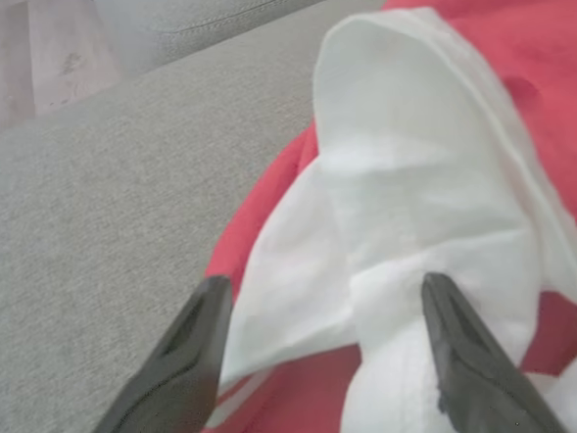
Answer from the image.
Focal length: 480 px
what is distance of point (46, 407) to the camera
16.9 centimetres
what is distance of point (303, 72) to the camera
29.0 centimetres
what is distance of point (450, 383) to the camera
8.1 centimetres
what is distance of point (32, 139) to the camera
32.7 centimetres
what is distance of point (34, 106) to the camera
128.6 centimetres
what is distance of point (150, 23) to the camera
57.2 centimetres
